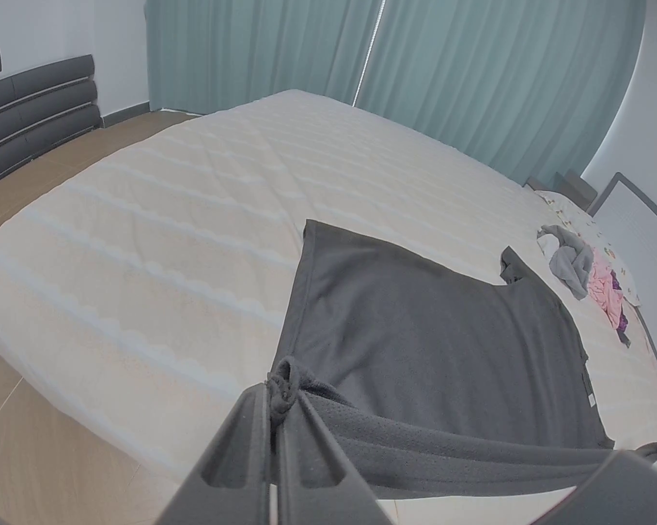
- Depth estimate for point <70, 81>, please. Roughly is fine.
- 80 cm
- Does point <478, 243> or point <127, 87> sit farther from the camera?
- point <127, 87>
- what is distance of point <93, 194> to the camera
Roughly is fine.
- 25 cm
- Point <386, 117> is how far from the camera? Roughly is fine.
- 149 cm
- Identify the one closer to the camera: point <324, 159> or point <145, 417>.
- point <145, 417>
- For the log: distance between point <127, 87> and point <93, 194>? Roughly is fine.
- 197 cm
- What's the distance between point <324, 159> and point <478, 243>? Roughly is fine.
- 37 cm
